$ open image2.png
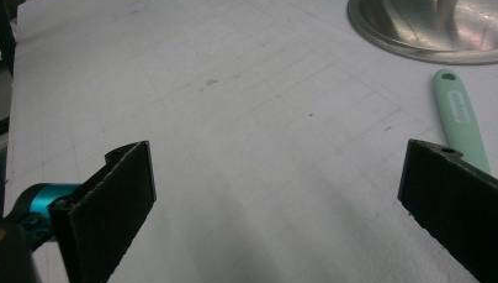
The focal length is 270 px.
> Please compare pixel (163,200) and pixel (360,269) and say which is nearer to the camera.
pixel (360,269)
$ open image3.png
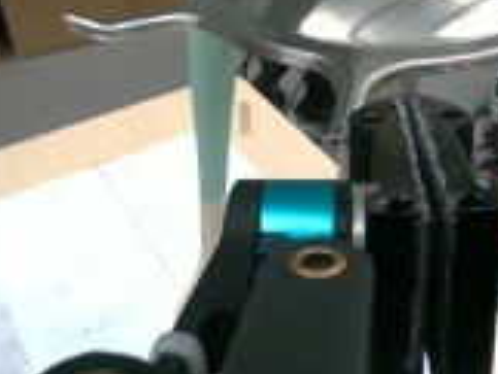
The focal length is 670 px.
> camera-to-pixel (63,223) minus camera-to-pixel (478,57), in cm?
55.3
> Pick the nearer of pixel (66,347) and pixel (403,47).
pixel (403,47)
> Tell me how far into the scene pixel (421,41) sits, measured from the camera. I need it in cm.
11.4
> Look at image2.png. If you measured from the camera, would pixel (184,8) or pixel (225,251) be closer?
pixel (225,251)
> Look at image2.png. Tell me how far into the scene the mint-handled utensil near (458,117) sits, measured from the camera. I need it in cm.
14.4
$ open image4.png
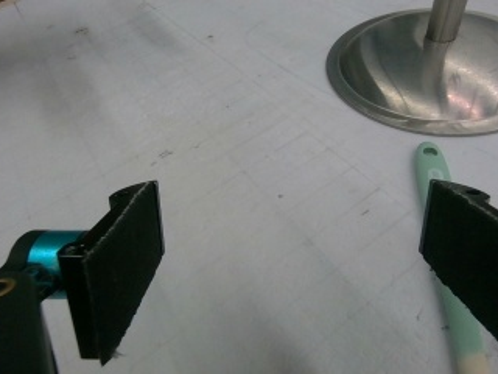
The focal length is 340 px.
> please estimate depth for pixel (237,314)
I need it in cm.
14.7
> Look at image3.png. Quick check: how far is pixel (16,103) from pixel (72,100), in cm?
15.1
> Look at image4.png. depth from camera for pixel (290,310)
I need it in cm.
14.3
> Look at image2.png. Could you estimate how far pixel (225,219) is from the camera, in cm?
13.8
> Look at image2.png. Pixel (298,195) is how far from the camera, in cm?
13.8
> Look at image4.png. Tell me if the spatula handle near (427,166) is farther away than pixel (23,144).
no
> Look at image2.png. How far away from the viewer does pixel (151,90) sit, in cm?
21.7
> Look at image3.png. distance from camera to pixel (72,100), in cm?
196.7
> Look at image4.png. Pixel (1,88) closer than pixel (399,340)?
no
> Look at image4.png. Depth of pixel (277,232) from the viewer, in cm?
16.8
